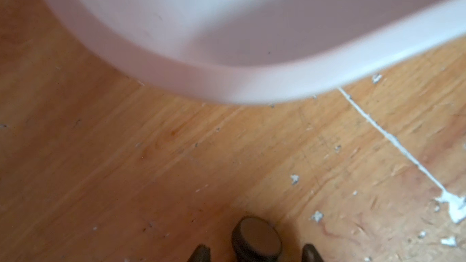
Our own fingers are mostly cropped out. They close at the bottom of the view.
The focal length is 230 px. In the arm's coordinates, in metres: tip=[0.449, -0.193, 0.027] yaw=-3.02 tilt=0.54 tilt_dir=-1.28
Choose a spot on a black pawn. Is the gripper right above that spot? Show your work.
Black pawn: pixel (252, 258)
Spot straight below the gripper: (254, 255)
Offset right in the picture ≈ 0.000 m
Offset up in the picture ≈ 0.004 m
Picture right, in the arm's axes = (cos(yaw), sin(yaw)) = (cos(-3.02), sin(-3.02)) = (-0.993, -0.121)
Picture up, in the arm's axes = (-sin(yaw), cos(yaw)) = (0.121, -0.993)
Move = offset right × picture right + offset up × picture up = 0.000 × (-0.993, -0.121) + 0.004 × (0.121, -0.993) = (0.000, -0.004) m
Target = tip + move = (0.449, -0.193) + (0.000, -0.004) = (0.449, -0.197) m
Distance to move = √(0.000² + (-0.004)²) = 0.004 m
Lined up (within 0.02 m)? 0.004 < 0.02, so yes
